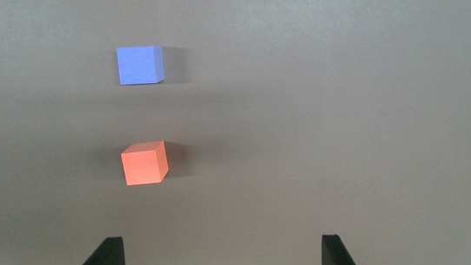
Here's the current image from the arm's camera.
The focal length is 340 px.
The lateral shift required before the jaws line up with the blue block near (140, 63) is 156 millimeters left.
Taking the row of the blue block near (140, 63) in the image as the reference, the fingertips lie below it.
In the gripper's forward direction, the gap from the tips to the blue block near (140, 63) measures 398 millimeters.
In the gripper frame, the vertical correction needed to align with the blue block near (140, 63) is 105 millimeters up.
